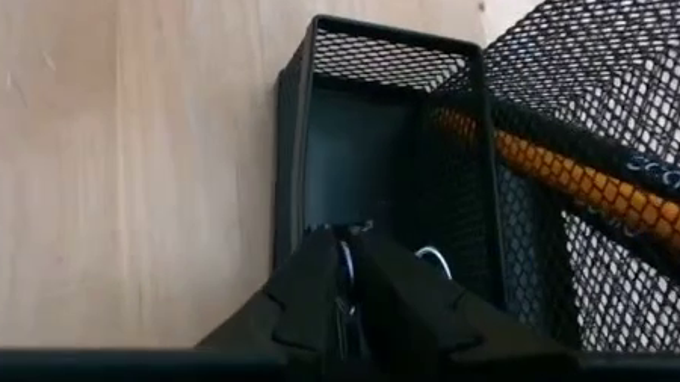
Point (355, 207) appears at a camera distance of 16 cm.
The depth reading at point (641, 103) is 10 cm.
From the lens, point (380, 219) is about 16 cm away.
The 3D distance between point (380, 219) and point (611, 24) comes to 8 cm.
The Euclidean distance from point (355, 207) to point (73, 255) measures 8 cm.
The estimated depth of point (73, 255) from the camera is 12 cm.
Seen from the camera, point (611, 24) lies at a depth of 10 cm.
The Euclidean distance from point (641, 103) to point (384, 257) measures 6 cm.
